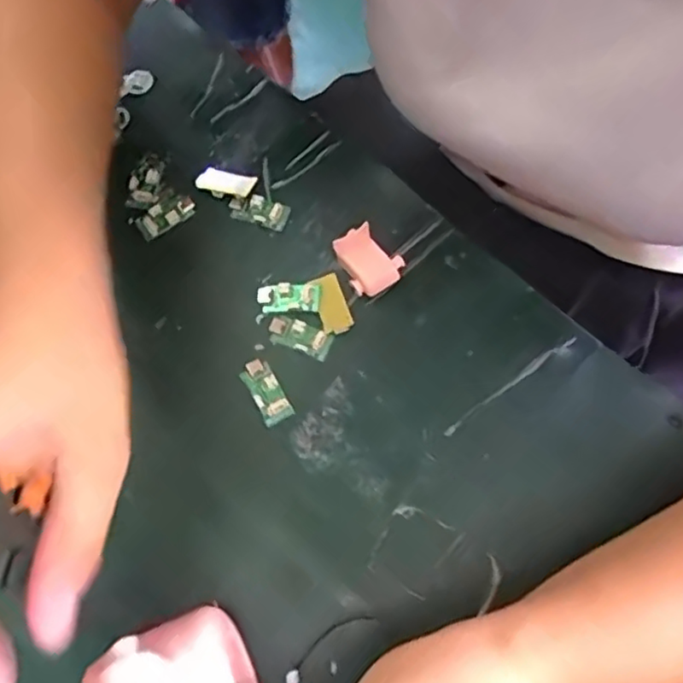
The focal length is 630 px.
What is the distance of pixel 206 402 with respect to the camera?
0.310 meters

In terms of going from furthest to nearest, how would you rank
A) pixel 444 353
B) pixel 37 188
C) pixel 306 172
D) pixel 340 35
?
pixel 340 35, pixel 306 172, pixel 444 353, pixel 37 188

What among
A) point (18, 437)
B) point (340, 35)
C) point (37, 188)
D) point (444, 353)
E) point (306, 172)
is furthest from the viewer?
point (340, 35)

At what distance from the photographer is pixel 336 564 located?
284 mm

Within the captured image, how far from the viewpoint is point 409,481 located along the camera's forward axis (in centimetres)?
29.5

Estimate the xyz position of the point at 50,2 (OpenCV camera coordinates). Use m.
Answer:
(-0.128, -0.149, 0.278)

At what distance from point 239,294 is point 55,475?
15.6cm

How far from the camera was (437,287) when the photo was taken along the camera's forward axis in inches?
12.74

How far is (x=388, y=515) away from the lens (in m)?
0.290

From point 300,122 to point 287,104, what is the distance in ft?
0.050

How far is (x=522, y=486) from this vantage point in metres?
0.290

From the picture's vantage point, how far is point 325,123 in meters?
0.361

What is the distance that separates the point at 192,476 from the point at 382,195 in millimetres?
176

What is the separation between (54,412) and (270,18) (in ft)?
2.237

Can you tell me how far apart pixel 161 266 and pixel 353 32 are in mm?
1242

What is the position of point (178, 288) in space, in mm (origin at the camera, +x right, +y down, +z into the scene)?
(-85, -28, 332)

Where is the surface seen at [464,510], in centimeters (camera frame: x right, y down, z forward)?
(5.6, 7.7, 28.9)

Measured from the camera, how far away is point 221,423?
1.007 ft

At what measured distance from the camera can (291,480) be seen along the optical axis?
0.297 m

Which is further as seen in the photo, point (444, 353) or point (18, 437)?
point (444, 353)

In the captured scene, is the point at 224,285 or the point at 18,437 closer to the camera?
the point at 18,437

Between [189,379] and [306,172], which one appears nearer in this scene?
[189,379]

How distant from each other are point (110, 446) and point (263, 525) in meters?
0.110
